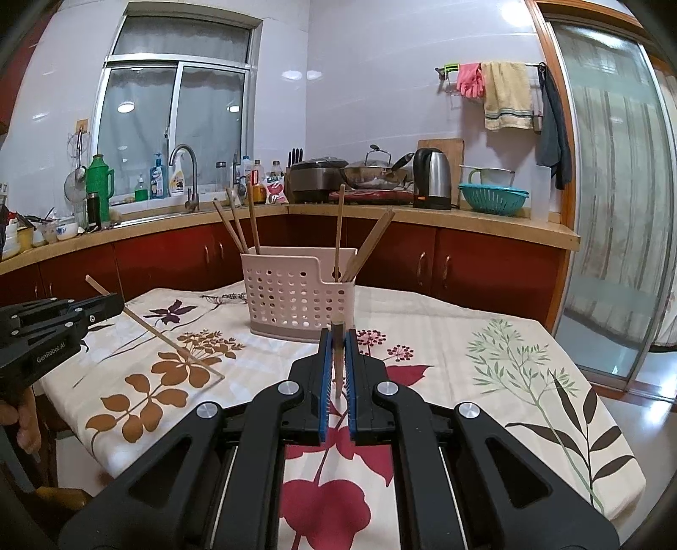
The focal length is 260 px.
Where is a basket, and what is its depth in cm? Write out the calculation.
Location: (292, 302)
Edges: (296, 341), (298, 247)
Apparent size = √((298 − 296)² + (341 − 247)²) = 94 px
Physical size ≈ 16.0 cm
Depth = focal length × physical size ÷ apparent size = 260 × 16.0 ÷ 94 = 44.3 cm
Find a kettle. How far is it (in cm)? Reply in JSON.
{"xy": [431, 165], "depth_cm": 83.1}
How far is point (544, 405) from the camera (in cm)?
23.0
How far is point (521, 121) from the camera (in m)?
0.768
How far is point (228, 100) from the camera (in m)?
1.479
